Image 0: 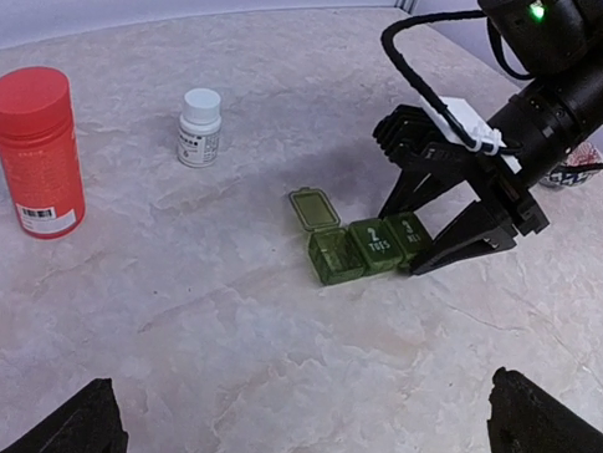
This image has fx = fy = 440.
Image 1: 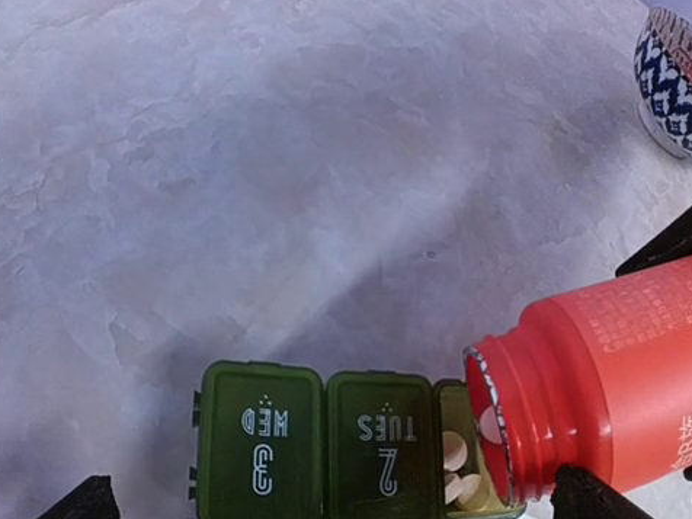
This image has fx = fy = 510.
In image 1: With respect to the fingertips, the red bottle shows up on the right side of the frame.
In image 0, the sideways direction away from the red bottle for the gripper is right.
